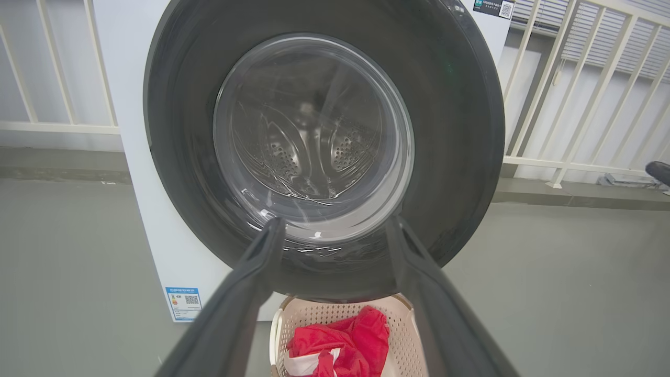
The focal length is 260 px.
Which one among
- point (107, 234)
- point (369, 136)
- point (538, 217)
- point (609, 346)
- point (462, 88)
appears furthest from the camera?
point (538, 217)

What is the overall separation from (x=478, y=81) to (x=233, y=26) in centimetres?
29.8

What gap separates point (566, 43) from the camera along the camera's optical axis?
3.866 feet

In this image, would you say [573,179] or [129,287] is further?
[573,179]

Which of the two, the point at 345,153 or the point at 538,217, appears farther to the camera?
the point at 538,217

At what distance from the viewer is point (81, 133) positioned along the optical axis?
1.053 m

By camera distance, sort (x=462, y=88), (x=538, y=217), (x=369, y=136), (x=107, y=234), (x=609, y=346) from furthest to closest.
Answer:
(x=538, y=217) → (x=107, y=234) → (x=609, y=346) → (x=369, y=136) → (x=462, y=88)

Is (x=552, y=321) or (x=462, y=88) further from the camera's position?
(x=552, y=321)

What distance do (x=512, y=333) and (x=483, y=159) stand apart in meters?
0.600

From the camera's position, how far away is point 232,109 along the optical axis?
395mm

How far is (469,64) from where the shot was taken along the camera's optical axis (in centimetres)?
25.4

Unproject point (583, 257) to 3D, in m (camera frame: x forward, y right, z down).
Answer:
(0.933, 0.948, 0.284)

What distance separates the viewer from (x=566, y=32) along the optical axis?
115.0cm

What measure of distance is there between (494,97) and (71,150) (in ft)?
5.074

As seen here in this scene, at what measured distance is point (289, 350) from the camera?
47.0cm

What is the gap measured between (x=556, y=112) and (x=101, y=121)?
2229mm

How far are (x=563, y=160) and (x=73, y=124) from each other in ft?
8.103

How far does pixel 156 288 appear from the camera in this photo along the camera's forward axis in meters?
0.641

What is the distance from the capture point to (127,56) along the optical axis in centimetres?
33.7

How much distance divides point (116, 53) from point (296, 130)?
0.875ft

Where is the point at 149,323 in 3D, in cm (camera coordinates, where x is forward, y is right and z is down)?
(56.6, -41.5, 32.0)

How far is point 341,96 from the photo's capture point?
1.329 feet

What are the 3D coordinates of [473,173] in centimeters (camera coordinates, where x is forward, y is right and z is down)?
(29.5, 16.2, -1.1)
